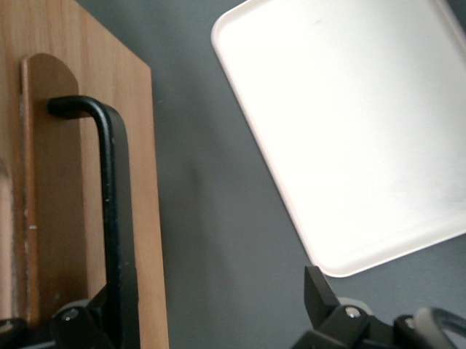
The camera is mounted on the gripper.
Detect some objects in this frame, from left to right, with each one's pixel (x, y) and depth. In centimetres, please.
- wooden box with handle: [52, 245], 12.8 cm
- white plastic tray: [355, 110], 35.6 cm

